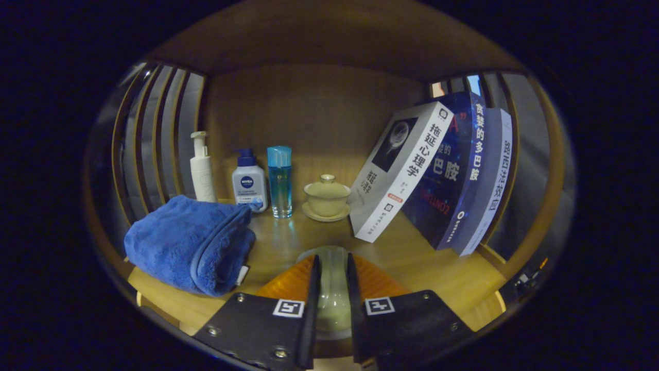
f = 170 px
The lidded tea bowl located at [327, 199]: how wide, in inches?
It measures about 2.6 inches.
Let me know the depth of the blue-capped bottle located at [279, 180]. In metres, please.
About 0.269 metres from the camera.
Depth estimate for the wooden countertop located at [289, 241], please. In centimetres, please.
Maybe 23.2 centimetres.
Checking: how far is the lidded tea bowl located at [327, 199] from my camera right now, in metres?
I'd estimate 0.259 metres.
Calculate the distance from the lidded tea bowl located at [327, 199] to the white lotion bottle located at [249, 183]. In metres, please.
0.144 metres
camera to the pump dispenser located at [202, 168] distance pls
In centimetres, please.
Roughly 23.7 centimetres.
